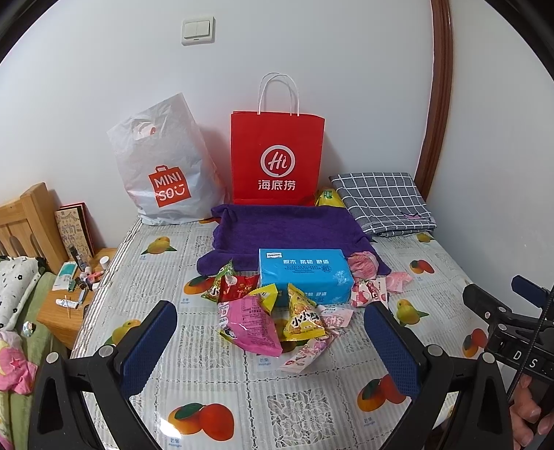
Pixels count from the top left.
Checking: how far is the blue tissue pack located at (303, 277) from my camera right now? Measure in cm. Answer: Approximately 34.0 cm.
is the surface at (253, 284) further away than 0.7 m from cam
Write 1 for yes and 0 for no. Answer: 0
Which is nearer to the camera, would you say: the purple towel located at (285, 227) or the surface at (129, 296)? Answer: The surface at (129, 296) is closer.
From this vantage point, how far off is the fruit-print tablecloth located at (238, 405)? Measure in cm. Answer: 20.7 cm from the camera.
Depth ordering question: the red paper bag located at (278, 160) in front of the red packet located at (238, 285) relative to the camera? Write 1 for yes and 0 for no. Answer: 0
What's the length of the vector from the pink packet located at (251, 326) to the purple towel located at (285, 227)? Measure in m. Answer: Around 0.324 m, point to point.
